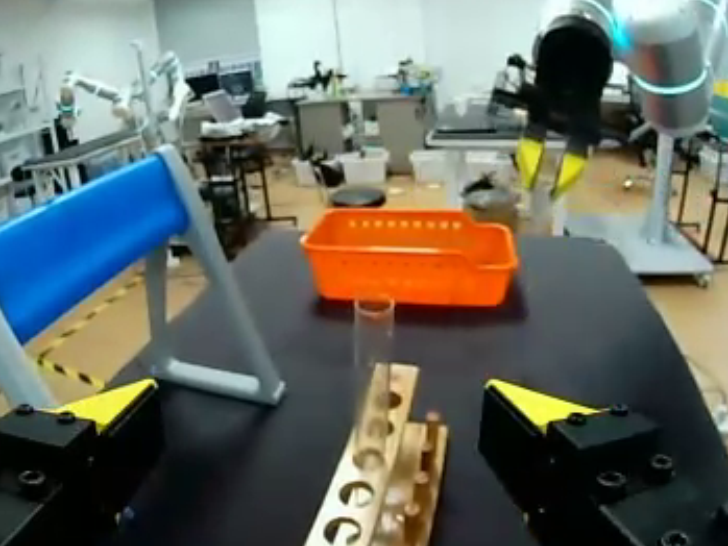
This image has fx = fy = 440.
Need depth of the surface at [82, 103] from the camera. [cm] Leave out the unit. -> 416.0
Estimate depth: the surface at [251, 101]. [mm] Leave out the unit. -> 4694
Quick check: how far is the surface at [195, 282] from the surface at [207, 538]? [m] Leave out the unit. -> 2.229
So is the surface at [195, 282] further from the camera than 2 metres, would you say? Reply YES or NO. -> YES
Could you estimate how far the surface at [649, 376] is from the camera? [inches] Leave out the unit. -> 16.8
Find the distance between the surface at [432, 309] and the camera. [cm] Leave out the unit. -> 60.0
